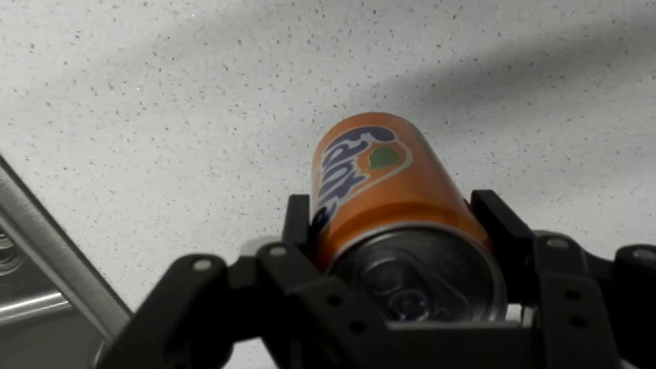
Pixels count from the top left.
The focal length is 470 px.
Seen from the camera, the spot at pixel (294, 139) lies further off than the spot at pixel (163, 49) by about 4.6 centimeters.
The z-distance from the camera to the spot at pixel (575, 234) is 42.4 centimeters.
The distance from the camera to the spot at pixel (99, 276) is 42.3 centimeters.
